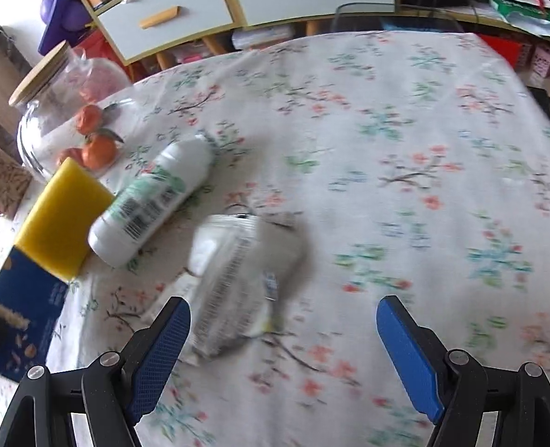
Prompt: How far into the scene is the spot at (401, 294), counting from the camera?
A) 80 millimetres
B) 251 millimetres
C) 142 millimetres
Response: C

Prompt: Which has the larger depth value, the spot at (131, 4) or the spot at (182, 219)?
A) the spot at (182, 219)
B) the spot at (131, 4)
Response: B

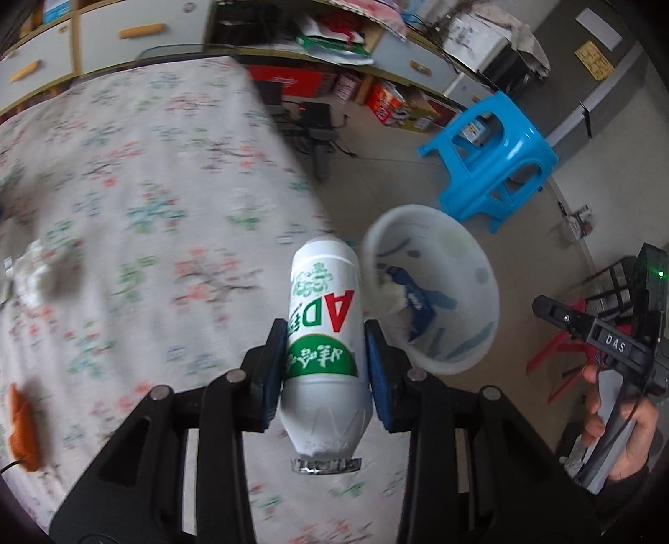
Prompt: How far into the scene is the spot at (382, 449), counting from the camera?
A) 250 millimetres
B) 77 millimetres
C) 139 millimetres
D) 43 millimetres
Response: C

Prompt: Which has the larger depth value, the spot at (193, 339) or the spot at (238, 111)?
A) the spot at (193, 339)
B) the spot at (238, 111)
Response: B

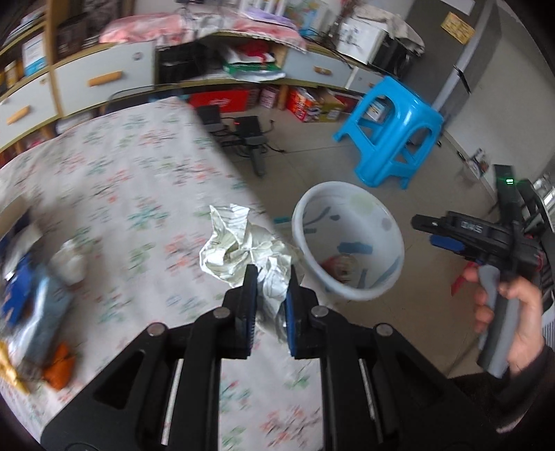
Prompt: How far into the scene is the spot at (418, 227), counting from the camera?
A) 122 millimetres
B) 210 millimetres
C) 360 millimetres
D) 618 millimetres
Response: B

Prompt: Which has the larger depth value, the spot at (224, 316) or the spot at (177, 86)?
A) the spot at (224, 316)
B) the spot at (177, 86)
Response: B

